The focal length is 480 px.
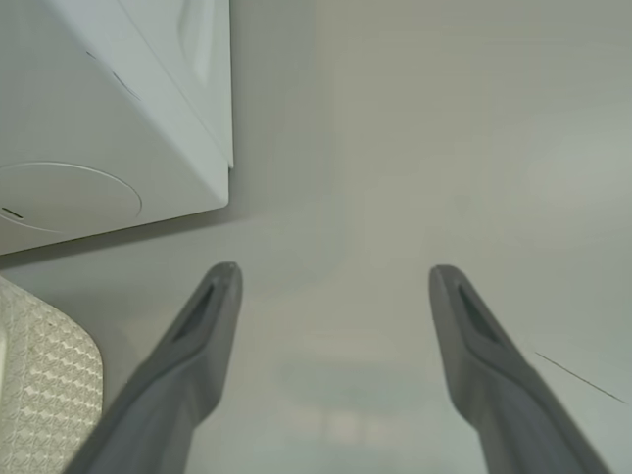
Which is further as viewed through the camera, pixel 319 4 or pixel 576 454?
pixel 319 4

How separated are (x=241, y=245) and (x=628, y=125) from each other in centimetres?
34.1

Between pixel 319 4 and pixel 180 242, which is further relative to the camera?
pixel 319 4

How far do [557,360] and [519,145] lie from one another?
0.181 metres

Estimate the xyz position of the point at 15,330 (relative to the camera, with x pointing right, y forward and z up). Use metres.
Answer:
(-0.182, 0.285, -0.057)

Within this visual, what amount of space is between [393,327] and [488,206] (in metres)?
0.127

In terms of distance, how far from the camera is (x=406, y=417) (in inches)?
13.21

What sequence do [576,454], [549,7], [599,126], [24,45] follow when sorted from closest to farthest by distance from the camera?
[576,454] < [24,45] < [599,126] < [549,7]

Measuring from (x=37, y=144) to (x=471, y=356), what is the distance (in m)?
0.307

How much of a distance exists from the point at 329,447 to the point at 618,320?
8.67 inches

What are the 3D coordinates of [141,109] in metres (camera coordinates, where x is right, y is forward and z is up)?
(-0.106, 0.286, 0.077)

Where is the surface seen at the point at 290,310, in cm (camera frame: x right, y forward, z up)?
(-2.2, 38.7, -6.0)

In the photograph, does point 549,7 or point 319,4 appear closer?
point 549,7

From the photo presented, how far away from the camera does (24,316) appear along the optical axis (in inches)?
11.65

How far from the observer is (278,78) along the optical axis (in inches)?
19.65

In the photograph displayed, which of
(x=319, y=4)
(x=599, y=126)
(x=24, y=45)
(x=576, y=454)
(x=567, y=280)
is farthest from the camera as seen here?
(x=319, y=4)

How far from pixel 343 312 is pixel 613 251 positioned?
206mm

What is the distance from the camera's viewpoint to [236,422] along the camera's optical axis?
0.358m

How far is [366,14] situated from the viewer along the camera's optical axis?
0.513m

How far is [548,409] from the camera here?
0.237ft

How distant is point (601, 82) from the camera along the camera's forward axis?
418 millimetres

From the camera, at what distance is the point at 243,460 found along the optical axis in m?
0.347

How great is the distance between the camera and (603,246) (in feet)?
1.173
